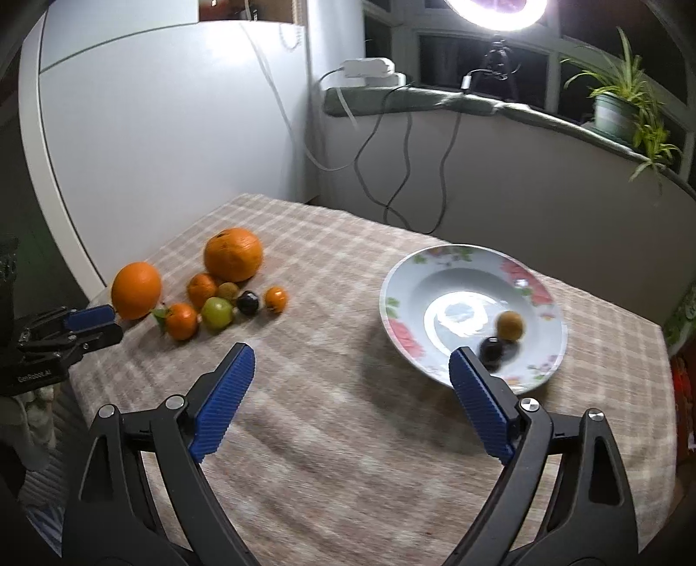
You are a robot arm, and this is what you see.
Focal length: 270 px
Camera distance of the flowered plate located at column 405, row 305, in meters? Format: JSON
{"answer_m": 0.232}
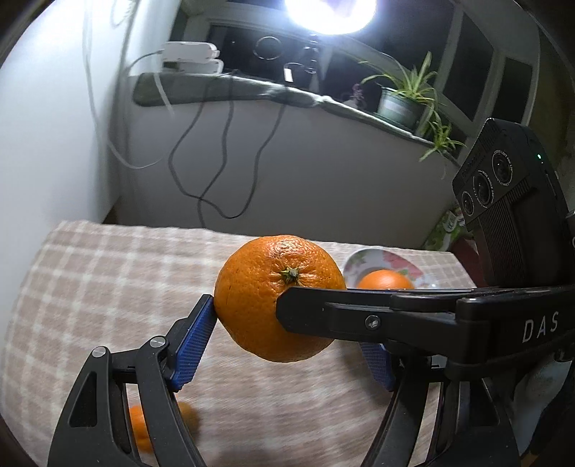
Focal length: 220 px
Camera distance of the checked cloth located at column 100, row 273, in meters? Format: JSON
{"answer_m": 0.179}
